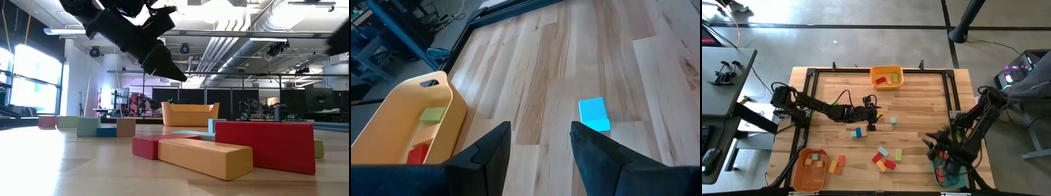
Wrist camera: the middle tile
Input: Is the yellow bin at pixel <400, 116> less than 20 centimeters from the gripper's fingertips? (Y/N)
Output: N.
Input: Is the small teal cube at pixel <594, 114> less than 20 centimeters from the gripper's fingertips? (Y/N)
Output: Y.
